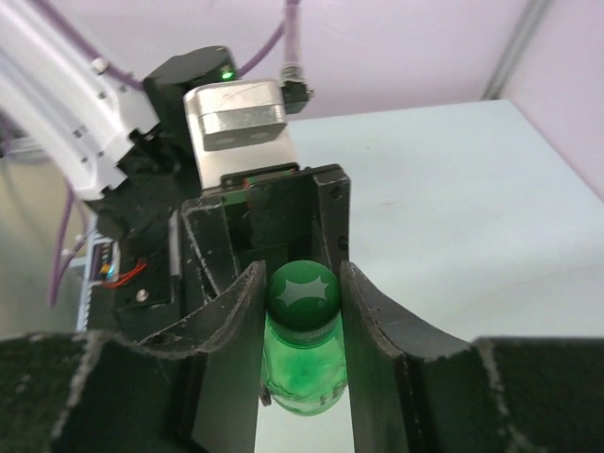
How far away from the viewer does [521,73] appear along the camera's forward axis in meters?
0.79

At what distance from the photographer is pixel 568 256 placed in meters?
0.57

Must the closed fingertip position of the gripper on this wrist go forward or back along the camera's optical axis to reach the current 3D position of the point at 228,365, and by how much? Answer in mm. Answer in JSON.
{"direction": "back", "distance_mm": 72}

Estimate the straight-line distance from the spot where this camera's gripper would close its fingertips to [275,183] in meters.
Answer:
0.08

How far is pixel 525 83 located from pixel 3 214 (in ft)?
3.31

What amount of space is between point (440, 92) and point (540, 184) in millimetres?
312

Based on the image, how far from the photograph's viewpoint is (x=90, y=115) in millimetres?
301

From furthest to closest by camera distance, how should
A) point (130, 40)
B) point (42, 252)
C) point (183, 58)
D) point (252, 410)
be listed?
point (130, 40)
point (42, 252)
point (183, 58)
point (252, 410)

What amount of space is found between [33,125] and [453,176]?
2.029 ft

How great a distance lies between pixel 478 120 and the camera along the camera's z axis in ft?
2.55

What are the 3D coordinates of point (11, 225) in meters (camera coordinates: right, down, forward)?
(-0.451, -0.005, 0.559)

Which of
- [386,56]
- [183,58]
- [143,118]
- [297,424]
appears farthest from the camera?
[386,56]

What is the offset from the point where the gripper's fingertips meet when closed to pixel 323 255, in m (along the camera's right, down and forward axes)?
(0.012, 0.000, 0.084)

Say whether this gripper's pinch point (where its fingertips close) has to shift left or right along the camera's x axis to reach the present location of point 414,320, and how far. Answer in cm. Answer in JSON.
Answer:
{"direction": "right", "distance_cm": 2.7}

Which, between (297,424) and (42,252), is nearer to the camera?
(297,424)

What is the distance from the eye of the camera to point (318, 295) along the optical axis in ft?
0.44

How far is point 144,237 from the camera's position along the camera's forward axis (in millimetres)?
489

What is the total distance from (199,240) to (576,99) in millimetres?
773

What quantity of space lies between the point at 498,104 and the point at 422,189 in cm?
35.2

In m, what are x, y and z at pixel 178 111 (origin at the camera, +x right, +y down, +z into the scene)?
(-0.087, -0.080, 0.252)

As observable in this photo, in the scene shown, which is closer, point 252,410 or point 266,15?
point 252,410

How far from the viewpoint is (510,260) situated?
1.850ft

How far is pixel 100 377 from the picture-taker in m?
0.04

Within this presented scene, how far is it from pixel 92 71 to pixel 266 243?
0.668 ft

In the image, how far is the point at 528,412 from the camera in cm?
3.1

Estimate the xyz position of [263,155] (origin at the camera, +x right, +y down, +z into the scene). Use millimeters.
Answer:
(-25, -44, 221)

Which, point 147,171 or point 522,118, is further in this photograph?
point 522,118
